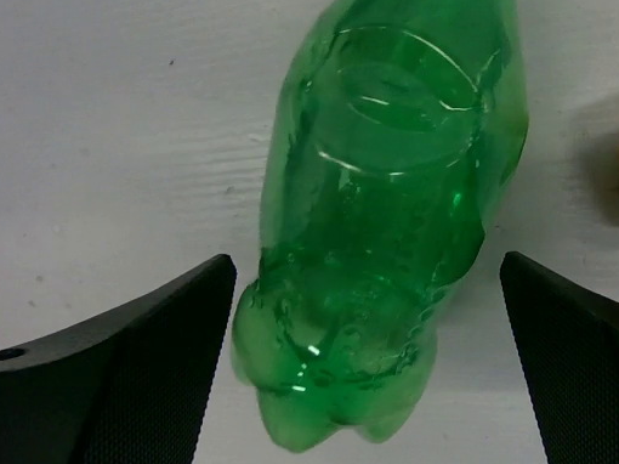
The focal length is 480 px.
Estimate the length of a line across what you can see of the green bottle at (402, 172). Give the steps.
Real size ≈ 5.8 cm
Endpoints: (271, 146), (500, 193)
Size in pixels = sqrt((500 - 271)^2 + (193 - 146)^2) = 234 px
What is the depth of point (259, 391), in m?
0.138
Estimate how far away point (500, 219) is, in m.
0.162
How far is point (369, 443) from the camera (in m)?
0.208
